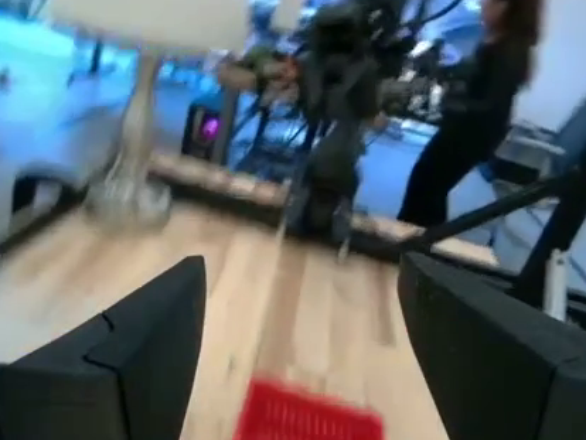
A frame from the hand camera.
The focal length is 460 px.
**How far would my fingertips travel in a straight line to get to the red basket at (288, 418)? Give it in cm. Number only.**
30.8

